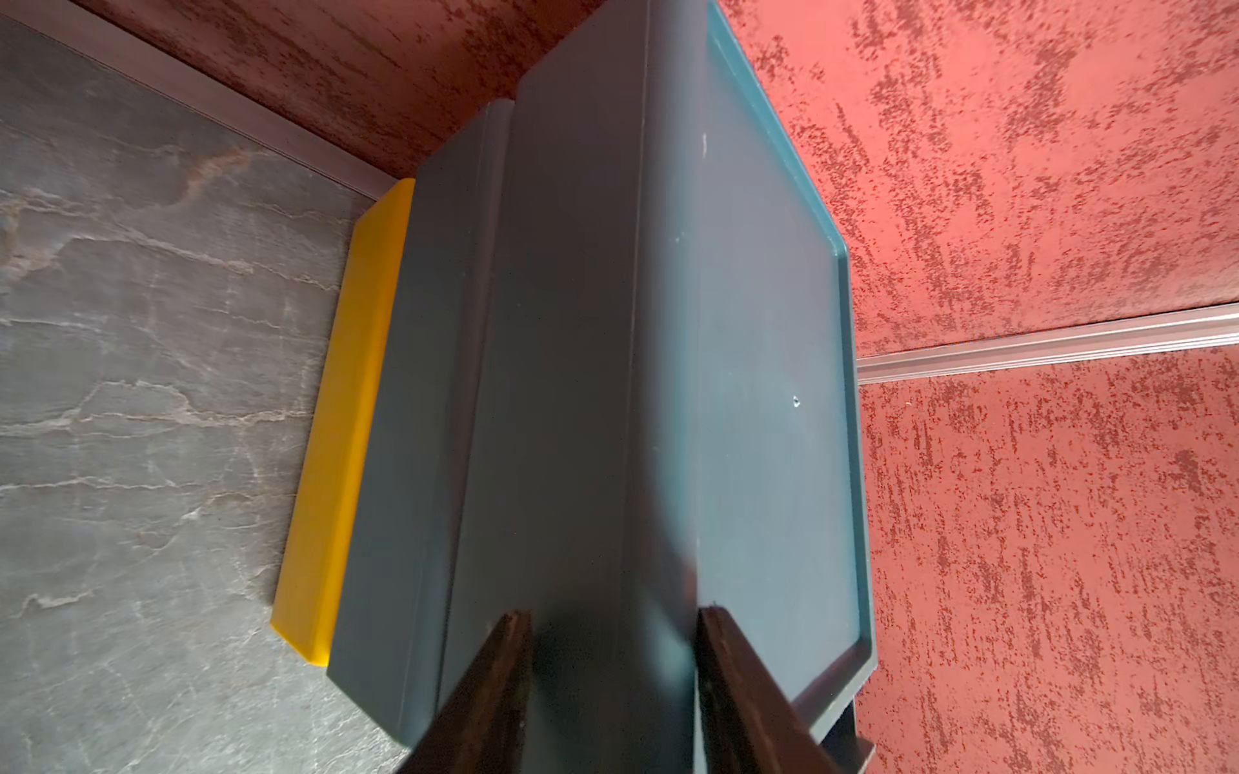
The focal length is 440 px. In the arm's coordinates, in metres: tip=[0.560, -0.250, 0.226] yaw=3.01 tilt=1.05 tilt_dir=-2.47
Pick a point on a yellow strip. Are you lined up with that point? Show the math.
Yellow strip: at (320, 533)
Going straight down, the gripper lands at: (303, 545)
Gap right in the picture: about -0.011 m (as if seen from straight overhead; perspective puts the point's pixel right of the landing spot)
Gap up in the picture: about 0.010 m
Picture right, in the arm's axes = (cos(yaw), sin(yaw)) = (cos(3.01), sin(3.01)) = (-0.991, 0.131)
Picture up, in the arm's axes = (-sin(yaw), cos(yaw)) = (-0.131, -0.991)
Move = gap right * picture right + gap up * picture up = -0.011 * (-0.991, 0.131) + 0.010 * (-0.131, -0.991) = (0.010, -0.011) m
Target = tip + move = (0.560, -0.250) + (0.010, -0.011) = (0.570, -0.261) m
Length of the move = sqrt(0.010^2 + (-0.011)^2) = 0.015 m
Lined up (within 0.02 m)? 0.015 < 0.02, so yes
